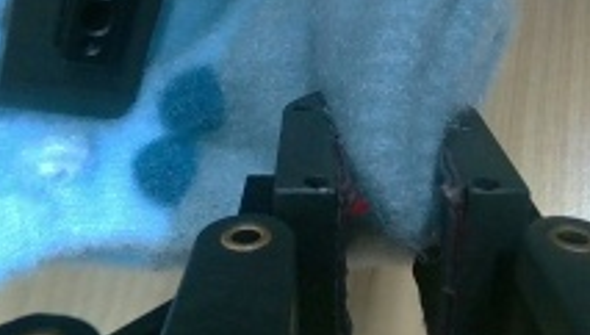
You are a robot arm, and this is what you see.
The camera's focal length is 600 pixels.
[request] Between the blue gloves @ x=189, y=112 and pixel x=444, y=261, which is at greater depth? Tell me briefly.
[reply] Looks like the blue gloves @ x=189, y=112.
[request] How far off is pixel x=483, y=62 from whoever took this picture? A rough figure will do. Tell me briefly.
[reply] 95 mm.
[request] Say the depth of pixel x=339, y=31. A rough figure will do. Tell me briefly.
[reply] Maybe 97 mm.
[request] Let me know the depth of pixel x=137, y=76. A rough figure will do. Tell me briefly.
[reply] Approximately 94 mm.
[request] What's the depth to pixel x=81, y=231? A rough figure will do. Tell me briefly.
[reply] I'd say 98 mm.
